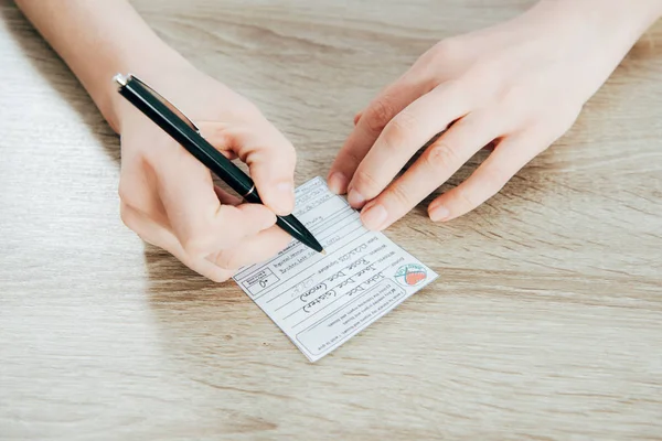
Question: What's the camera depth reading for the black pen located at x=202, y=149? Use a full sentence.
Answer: The camera's distance to the black pen located at x=202, y=149 comes out to 17.2 inches.

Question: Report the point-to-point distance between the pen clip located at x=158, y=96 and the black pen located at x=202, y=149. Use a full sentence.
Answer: Measured in 3D, the distance from the pen clip located at x=158, y=96 to the black pen located at x=202, y=149 is 1.3 inches.

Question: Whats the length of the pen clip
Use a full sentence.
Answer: Tip to tip, the pen clip measures about 1.8 inches.

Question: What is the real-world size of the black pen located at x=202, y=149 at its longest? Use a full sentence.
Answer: Based on the photo, the length of the black pen located at x=202, y=149 is estimated at 5.0 inches.

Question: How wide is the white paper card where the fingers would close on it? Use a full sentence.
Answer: Measured across, the white paper card comes to 3.1 inches.

